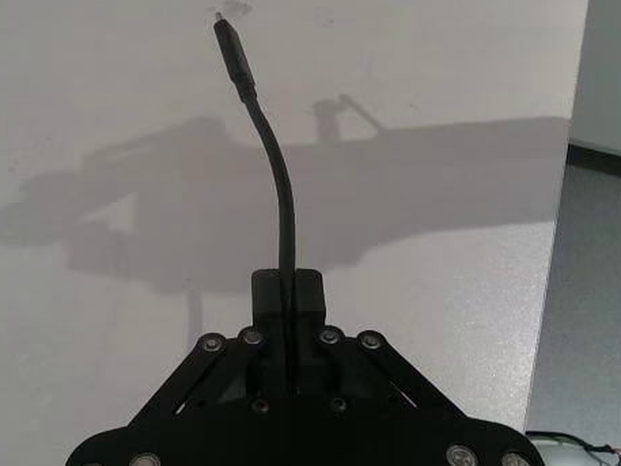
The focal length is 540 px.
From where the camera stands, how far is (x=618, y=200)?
140.1cm

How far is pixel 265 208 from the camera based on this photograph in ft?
0.906

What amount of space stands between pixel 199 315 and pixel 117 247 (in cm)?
5.8

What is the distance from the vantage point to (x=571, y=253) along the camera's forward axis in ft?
4.328

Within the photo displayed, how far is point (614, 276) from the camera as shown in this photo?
1.286 metres

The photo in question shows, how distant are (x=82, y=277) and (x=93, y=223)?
0.031 m

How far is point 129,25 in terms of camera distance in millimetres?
355

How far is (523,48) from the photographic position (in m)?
0.343

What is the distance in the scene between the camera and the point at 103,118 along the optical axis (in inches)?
12.11

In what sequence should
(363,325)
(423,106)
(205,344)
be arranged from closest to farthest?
(205,344) < (363,325) < (423,106)

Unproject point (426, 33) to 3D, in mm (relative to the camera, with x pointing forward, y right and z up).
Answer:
(350, 73, 127)

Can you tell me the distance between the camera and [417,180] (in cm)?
28.7

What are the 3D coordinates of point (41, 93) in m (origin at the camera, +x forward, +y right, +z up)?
(0.320, -0.167, 0.087)

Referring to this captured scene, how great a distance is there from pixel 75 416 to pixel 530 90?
0.298 metres

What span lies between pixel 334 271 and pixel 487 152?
0.111 m

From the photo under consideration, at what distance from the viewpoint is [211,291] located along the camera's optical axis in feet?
0.821

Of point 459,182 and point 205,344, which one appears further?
point 459,182

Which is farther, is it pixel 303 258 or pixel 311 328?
pixel 303 258

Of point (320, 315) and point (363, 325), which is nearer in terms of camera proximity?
point (320, 315)

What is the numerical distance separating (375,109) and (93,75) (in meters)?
0.177

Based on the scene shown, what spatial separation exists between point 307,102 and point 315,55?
4.2cm

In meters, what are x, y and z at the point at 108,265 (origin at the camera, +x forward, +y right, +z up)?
(0.256, -0.100, -0.016)

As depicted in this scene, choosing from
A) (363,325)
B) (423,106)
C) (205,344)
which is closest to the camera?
(205,344)
